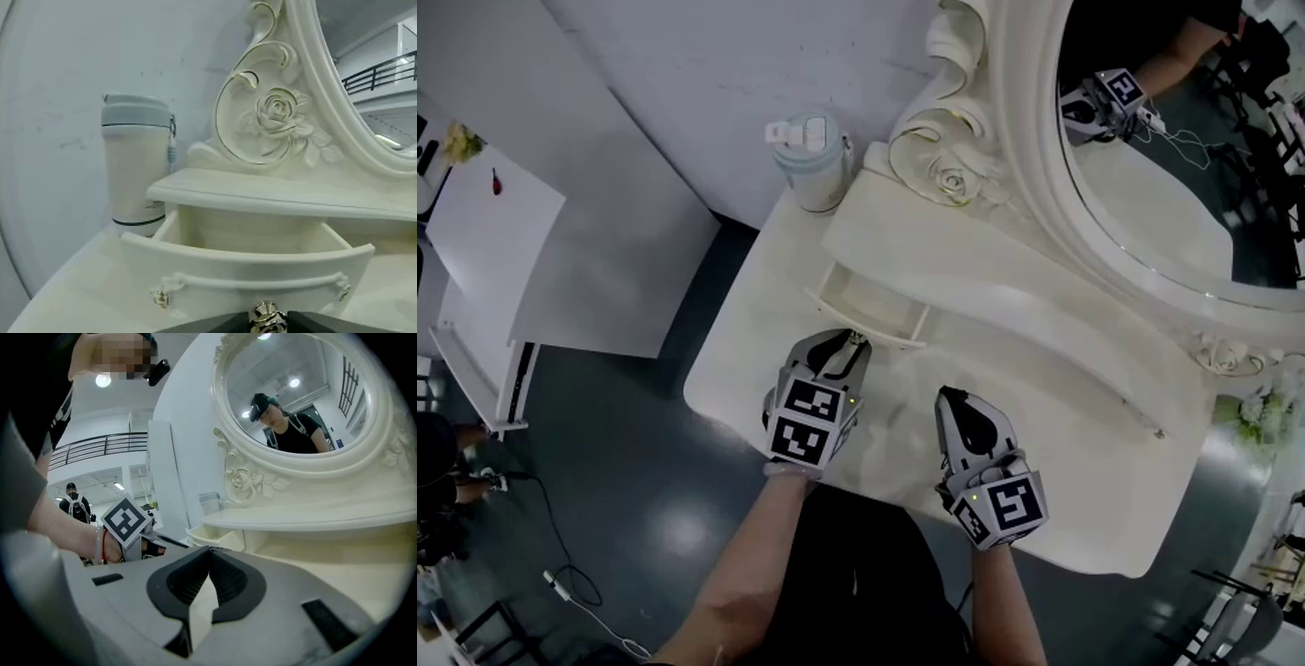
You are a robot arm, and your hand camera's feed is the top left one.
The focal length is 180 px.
In this image, the depth of the small metal knob at (267, 323) is roughly 0.07 meters.
The range from the camera to point (138, 230) is 0.24 meters.
The z-distance from the camera to point (107, 176) is 0.24 meters.
Relative to the camera, point (339, 109) sits at a depth of 0.23 meters.
Of point (298, 196) and point (316, 89), the one in front from the camera's view is point (298, 196).
Point (296, 173) appears at a camera distance of 0.27 meters.
Looking through the camera, point (279, 149) is about 0.26 meters away.
